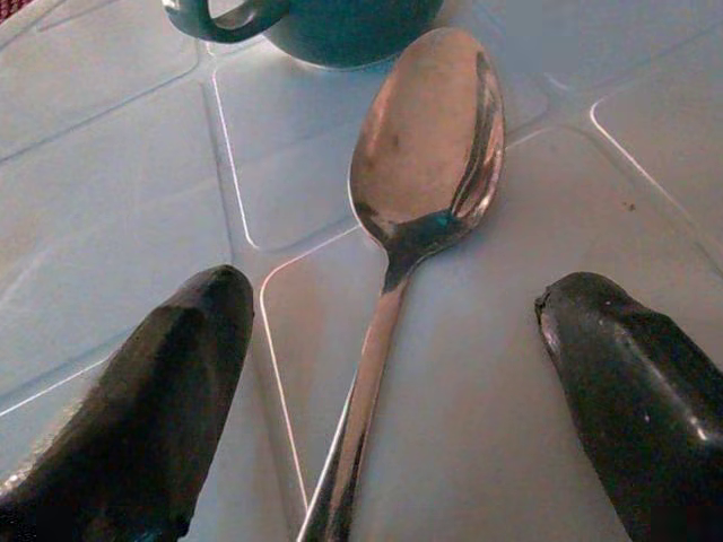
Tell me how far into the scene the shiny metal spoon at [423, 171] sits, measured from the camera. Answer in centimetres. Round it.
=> 12 cm.
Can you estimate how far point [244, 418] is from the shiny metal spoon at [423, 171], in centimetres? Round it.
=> 7 cm.
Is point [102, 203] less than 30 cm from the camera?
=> Yes.
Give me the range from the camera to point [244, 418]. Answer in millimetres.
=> 100 mm.
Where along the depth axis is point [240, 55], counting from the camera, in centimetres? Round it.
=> 18 cm.
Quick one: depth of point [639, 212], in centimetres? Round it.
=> 11 cm.
